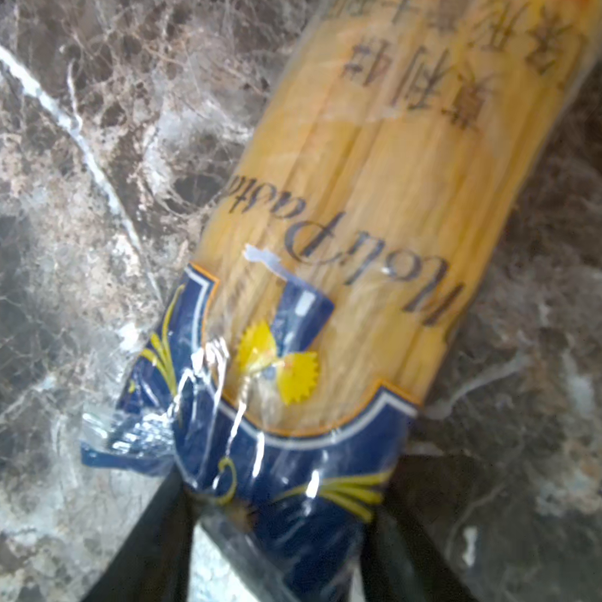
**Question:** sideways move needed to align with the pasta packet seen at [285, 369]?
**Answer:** Right by 0.2 cm

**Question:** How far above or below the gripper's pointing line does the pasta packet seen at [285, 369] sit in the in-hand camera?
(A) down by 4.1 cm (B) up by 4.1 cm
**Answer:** B

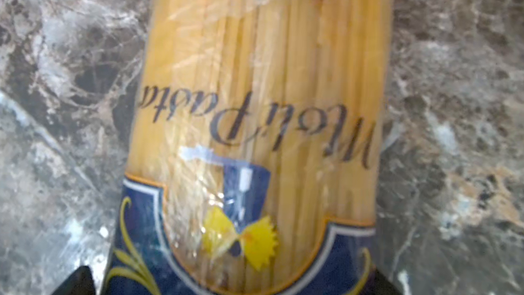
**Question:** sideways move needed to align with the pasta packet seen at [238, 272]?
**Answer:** Right by 0.3 cm

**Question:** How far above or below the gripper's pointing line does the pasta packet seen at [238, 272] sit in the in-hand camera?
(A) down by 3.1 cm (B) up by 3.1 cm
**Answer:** B

